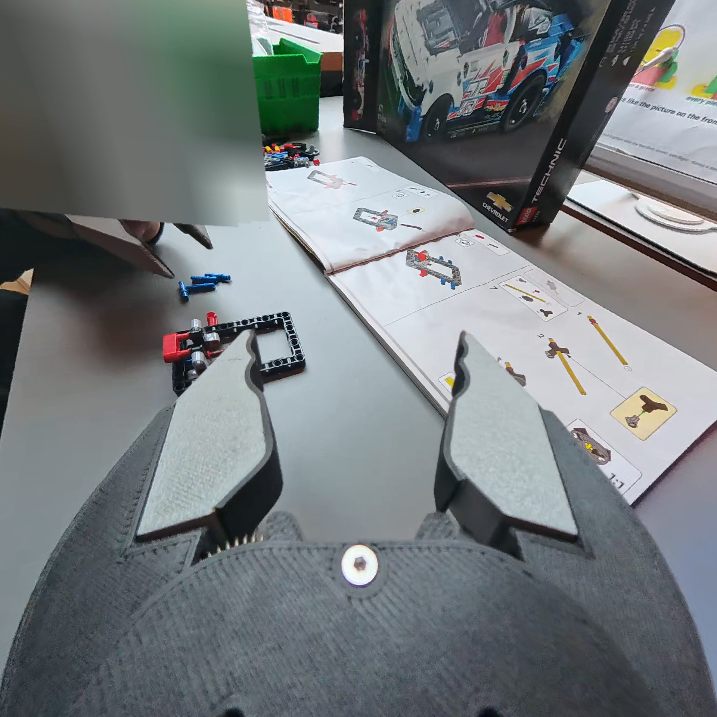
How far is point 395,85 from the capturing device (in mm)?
473

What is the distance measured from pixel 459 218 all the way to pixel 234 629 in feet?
1.247

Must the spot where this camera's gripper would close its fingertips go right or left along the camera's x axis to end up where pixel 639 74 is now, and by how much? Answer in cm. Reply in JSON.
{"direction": "right", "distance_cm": 28.4}

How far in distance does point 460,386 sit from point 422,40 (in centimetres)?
52.2

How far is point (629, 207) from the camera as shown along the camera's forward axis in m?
0.397

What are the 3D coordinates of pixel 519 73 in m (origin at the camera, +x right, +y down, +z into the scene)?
(0.158, -0.280, 0.296)

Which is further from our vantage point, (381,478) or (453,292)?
(453,292)

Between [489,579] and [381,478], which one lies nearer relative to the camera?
[489,579]

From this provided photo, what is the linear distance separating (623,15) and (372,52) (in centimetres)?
39.9

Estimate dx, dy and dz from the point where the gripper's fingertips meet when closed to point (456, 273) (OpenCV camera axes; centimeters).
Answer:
(9.6, -6.9, 14.0)

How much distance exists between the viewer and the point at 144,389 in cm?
20.7

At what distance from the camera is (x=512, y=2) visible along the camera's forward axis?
0.283 meters

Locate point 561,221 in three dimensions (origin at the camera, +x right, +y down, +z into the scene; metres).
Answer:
(0.253, -0.172, 0.376)

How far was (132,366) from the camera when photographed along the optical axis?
0.718 ft

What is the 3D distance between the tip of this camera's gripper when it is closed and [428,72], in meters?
0.460

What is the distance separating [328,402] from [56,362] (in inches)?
7.98

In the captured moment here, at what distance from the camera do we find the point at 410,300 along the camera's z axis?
267 millimetres

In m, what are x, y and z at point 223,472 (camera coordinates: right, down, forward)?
(-0.031, 0.026, 0.069)

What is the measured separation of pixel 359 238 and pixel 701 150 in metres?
0.323

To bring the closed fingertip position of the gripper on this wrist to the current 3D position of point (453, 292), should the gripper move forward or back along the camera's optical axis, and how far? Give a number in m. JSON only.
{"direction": "forward", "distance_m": 0.122}

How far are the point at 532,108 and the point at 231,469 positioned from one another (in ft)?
1.318

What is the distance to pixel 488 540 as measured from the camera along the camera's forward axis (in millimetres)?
65

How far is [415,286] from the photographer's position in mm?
279

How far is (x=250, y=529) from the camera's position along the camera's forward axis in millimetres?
70

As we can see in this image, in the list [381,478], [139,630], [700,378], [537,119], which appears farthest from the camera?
[537,119]

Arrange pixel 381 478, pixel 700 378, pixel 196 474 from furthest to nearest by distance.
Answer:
pixel 700 378
pixel 381 478
pixel 196 474

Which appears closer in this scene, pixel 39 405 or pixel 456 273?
pixel 39 405
